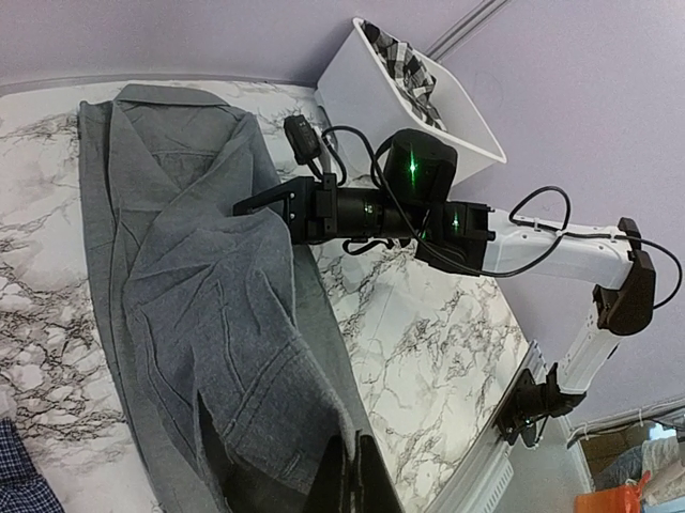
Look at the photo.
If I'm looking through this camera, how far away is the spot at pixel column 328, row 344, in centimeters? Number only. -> 41.9
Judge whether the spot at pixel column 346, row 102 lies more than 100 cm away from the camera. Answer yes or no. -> No.
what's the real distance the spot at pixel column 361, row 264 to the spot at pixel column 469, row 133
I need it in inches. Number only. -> 17.0
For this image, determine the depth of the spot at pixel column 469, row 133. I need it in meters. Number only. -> 0.730
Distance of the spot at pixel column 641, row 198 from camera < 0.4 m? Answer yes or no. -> No.
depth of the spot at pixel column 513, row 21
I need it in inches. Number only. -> 24.8
